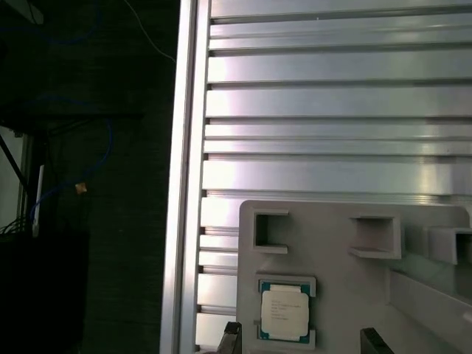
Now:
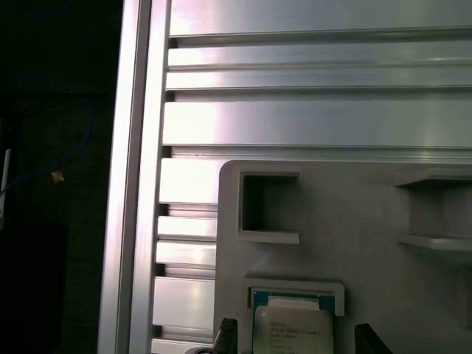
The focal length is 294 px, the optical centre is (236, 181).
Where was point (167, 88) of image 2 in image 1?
[204, 151]
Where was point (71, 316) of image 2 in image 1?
[94, 315]
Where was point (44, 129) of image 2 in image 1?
[69, 146]
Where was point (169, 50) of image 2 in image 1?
[206, 126]
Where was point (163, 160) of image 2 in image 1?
[202, 198]
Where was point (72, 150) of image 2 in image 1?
[95, 164]
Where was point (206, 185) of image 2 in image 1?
[230, 215]
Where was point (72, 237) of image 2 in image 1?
[95, 243]
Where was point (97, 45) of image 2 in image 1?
[117, 69]
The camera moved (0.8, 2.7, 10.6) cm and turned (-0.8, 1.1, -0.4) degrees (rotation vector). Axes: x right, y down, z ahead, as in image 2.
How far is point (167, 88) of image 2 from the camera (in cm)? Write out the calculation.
Match in image 1: (204, 151)
Lens distortion: small
With the camera's turn undone = (204, 151) rotated by (0.8, -1.1, 0.4) degrees = (198, 147)
Disparity in y = 147 - 88 = 59 px
Pixels from centre = 147 - 181 = -34 px
Depth = (focal length * move down - pixels from centre * move ahead) / disparity = (294 * 2.7 - (-34) * 10.6) / 59 = (793.8 - (-360.4)) / 59 = 1154.2 / 59 = 19.6 cm
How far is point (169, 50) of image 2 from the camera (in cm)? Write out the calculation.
Match in image 1: (206, 126)
Lens distortion: small
With the camera's turn undone = (206, 126) rotated by (0.8, -1.1, 0.4) degrees = (201, 121)
Disparity in y = 121 - 50 = 71 px
Pixels from centre = 121 - 181 = -60 px
Depth = (focal length * move down - pixels from centre * move ahead) / disparity = (294 * 2.7 - (-60) * 10.6) / 71 = (793.8 - (-636)) / 71 = 1429.8 / 71 = 20.1 cm
